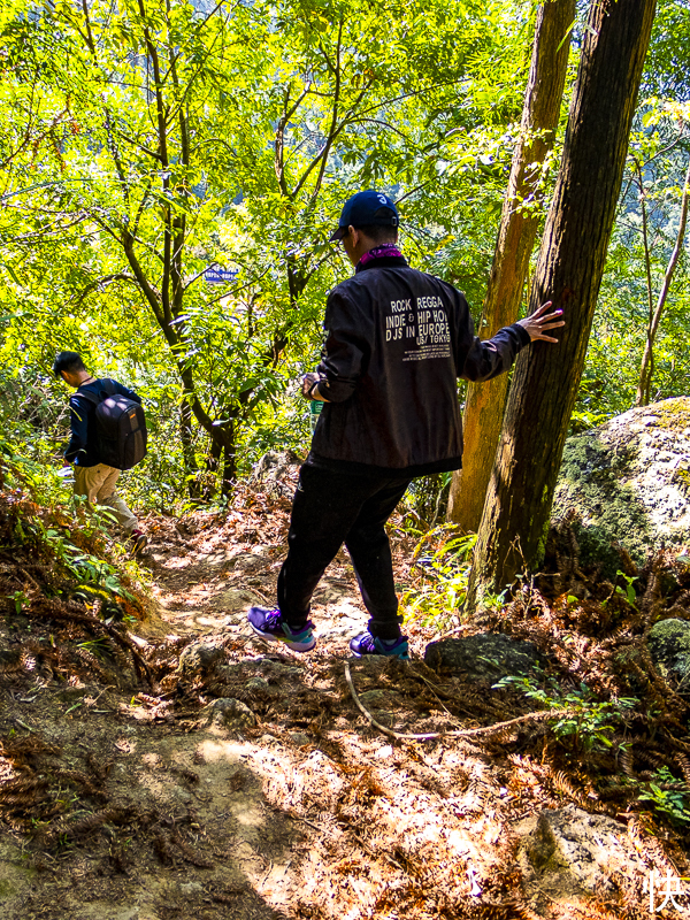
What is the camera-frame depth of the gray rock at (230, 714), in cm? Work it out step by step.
Opposite edges: (204, 710), (256, 718)
Real size across the line of sight ~ 25.9 cm
Size in the image = sqrt((256 - 204)**2 + (718 - 710)**2) = 53 px
Focal length ~ 640 px
Depth = focal length * real size / size in the image = 640 * 25.9 / 53 = 312.8 cm
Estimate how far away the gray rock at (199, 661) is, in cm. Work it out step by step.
Opposite edges: (179, 656), (226, 656)
Real size across the line of sight ~ 25.6 cm
Size in the image = 226 - 179 = 47 px
Depth = focal length * real size / size in the image = 640 * 25.6 / 47 = 348.6 cm
